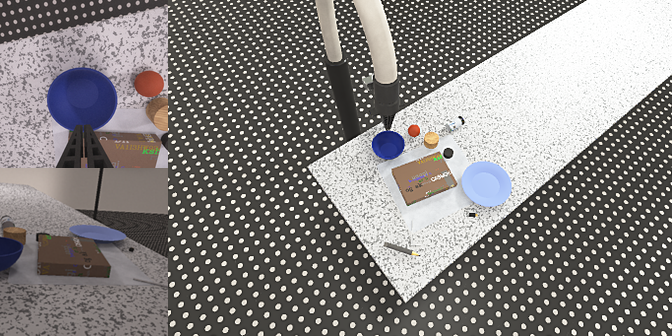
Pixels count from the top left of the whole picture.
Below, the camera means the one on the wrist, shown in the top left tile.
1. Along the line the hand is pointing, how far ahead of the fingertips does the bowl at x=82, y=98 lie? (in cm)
About 11.2 centimeters.
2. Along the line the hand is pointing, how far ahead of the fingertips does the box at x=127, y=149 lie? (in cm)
About 9.2 centimeters.
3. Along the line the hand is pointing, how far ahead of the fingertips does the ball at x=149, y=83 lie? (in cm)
About 7.2 centimeters.
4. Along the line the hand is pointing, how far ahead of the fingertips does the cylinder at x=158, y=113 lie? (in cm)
About 8.2 centimeters.
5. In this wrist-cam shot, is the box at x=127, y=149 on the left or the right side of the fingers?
Right.
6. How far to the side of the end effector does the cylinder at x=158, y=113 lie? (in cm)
12.5 centimeters right.
